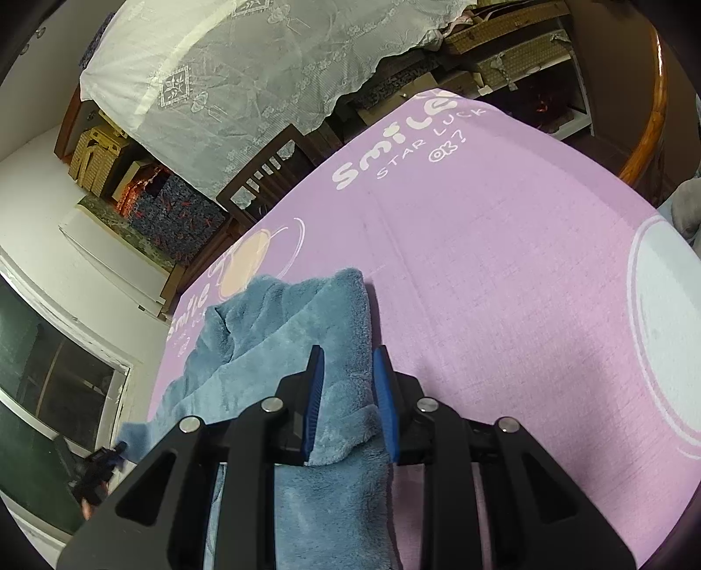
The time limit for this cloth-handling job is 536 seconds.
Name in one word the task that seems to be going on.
Folding
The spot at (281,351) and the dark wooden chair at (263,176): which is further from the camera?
The dark wooden chair
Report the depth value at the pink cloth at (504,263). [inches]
6.6 inches
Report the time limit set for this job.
536 seconds
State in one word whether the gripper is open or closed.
Open
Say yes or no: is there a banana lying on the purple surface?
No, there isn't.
